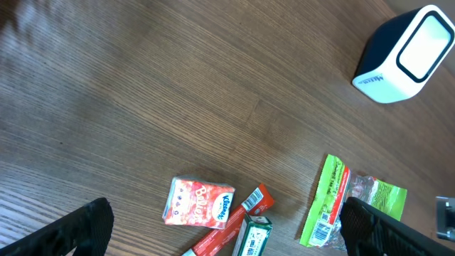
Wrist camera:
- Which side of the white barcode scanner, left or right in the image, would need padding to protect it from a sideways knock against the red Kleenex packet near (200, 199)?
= left
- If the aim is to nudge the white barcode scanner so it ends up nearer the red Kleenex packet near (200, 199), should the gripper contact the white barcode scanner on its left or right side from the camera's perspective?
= right
